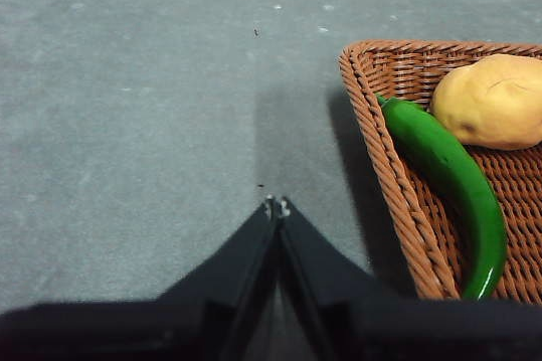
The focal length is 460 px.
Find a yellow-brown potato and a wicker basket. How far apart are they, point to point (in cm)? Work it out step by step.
Yellow-brown potato: at (505, 102), depth ≈ 29.0 cm
Wicker basket: at (541, 182), depth ≈ 30.0 cm
Offset across the image ≈ 6.0 cm
Depth offset = 30.0 - 29.0 = 1.0 cm
Straight-line distance = √(offset across the image² + depth offset²) = √(6.0² + 1.0²) = 6.1 cm
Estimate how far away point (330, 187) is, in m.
0.305
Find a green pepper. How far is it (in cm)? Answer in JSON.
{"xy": [428, 147], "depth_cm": 28.5}
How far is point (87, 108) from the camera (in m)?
0.366
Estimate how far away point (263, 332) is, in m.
0.108
